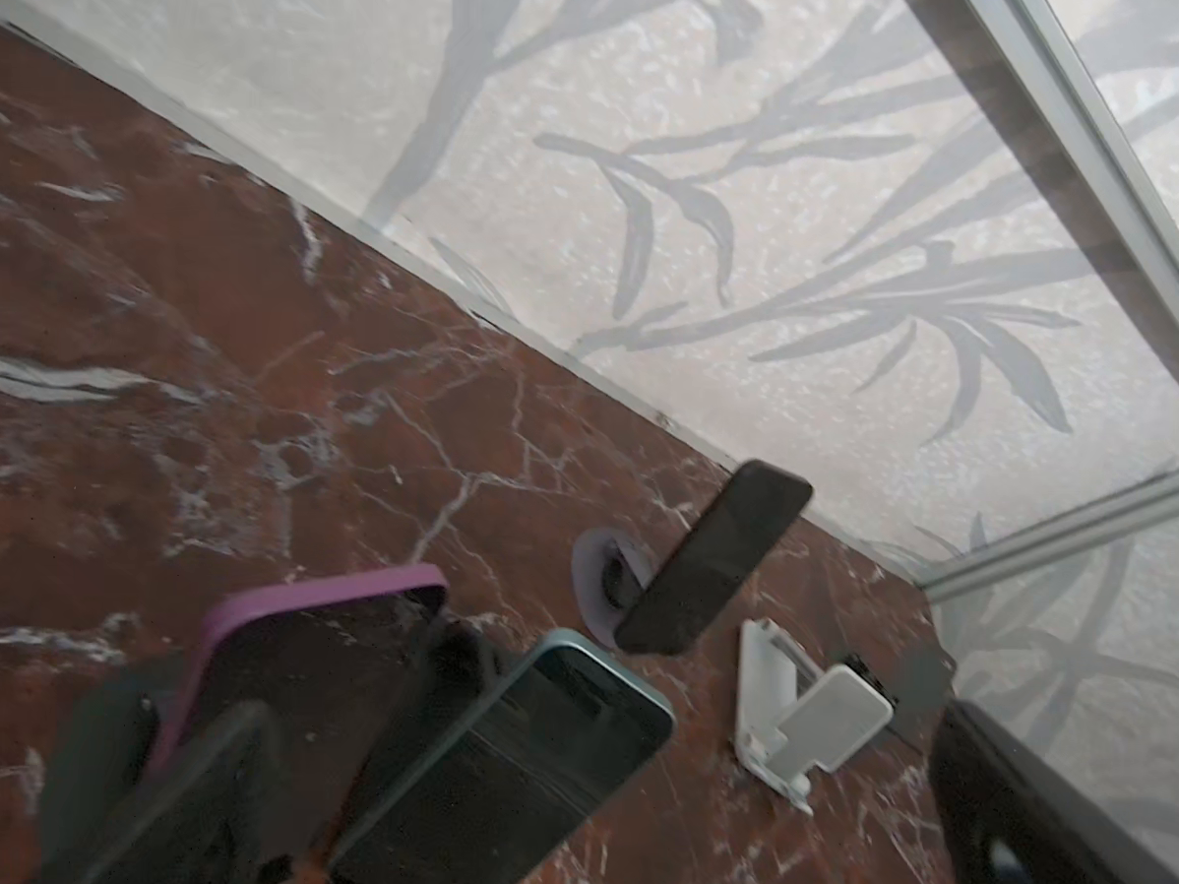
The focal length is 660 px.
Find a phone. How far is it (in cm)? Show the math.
Location: (756, 508)
Edges: (643, 653), (784, 471)
Span in the image = √((784 − 643)² + (653 − 471)²) = 230 px
True span ≈ 14.7 cm
Depth = focal length × true span / span in the image = 660 × 14.7 / 230 = 42.2 cm
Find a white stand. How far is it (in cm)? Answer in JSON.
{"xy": [795, 729], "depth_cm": 47.3}
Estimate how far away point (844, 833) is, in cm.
52.6
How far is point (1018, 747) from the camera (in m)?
0.082
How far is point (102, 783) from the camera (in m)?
0.253
